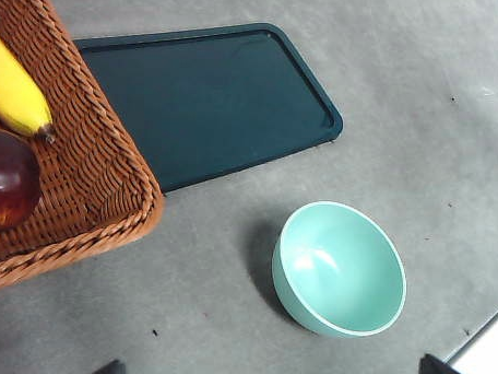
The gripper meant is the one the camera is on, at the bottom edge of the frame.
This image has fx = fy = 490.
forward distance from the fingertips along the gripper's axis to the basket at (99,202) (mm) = 258
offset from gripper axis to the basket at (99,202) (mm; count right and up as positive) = [-132, -25]
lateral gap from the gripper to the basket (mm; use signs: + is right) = -132
